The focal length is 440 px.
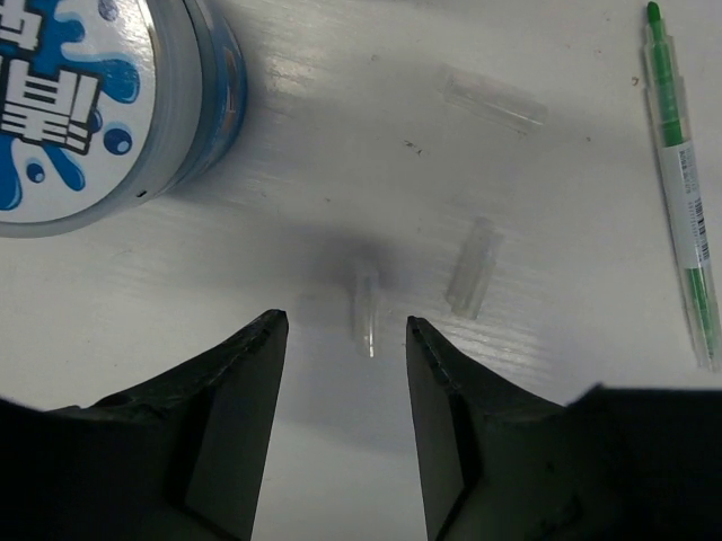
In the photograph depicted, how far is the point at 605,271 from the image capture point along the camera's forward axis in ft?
0.553

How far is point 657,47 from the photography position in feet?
0.460

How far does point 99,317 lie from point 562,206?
0.175 metres

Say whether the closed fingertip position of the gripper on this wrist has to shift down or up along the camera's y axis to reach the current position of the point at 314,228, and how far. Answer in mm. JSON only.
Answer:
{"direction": "up", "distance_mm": 33}

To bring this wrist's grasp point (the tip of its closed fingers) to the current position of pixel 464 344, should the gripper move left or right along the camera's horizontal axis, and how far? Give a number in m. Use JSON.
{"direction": "right", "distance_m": 0.047}

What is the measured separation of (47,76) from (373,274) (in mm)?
112

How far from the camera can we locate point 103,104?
77mm

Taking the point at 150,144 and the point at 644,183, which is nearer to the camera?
the point at 150,144

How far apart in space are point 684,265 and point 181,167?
0.178m

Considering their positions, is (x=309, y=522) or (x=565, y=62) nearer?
(x=565, y=62)

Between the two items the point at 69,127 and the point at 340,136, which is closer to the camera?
the point at 69,127

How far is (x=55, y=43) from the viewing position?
7.4 cm

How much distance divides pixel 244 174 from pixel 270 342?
5.9 cm

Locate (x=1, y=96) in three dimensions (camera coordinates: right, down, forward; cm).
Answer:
(-6.2, -3.1, 7.6)

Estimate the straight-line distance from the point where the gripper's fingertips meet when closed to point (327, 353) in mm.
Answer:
29

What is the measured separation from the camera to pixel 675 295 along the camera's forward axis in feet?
0.570

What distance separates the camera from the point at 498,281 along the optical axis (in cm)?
16.8

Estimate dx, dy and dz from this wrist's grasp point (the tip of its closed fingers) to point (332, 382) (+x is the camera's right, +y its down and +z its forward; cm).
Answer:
(-0.6, 2.7, 2.9)

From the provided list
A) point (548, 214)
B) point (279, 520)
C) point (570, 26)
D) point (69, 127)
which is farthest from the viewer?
point (279, 520)

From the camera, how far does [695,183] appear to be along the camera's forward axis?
155 millimetres

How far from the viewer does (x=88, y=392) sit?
174mm

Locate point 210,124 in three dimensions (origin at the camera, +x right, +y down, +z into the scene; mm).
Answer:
(-36, -36, 106)

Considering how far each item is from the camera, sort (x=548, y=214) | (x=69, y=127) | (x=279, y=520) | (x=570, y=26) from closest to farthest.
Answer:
(x=69, y=127)
(x=570, y=26)
(x=548, y=214)
(x=279, y=520)

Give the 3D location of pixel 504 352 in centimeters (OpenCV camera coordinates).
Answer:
(5.8, 3.1, 17.8)

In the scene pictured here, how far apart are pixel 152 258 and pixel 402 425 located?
119 mm

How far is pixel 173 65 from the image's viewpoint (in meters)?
0.079

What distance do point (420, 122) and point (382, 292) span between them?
6.2 centimetres
